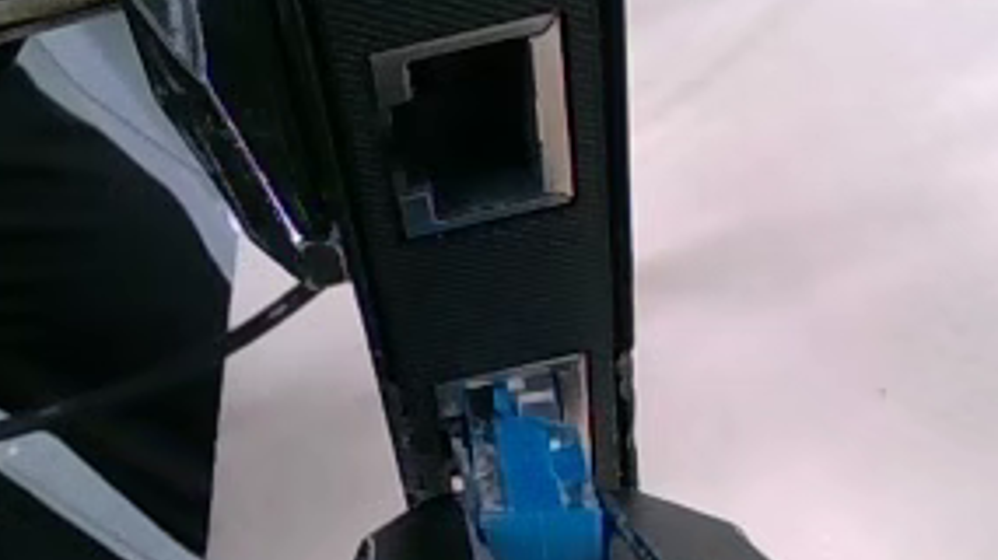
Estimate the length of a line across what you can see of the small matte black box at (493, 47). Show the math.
Actual size ≈ 2.0 cm
Endpoints: (305, 89), (620, 19)
Size in pixels = √((620 - 305)² + (89 - 19)²) = 323 px
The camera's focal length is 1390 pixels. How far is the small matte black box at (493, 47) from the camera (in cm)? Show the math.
Distance from the camera = focal length × actual size / size in pixels = 1390 × 2.0 / 323 = 8.6 cm
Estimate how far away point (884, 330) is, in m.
0.26
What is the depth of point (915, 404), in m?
0.24
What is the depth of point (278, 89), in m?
0.10
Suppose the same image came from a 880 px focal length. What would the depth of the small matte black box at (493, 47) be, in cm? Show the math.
Distance from the camera = focal length × actual size / size in pixels = 880 × 2.0 / 323 = 5.4 cm
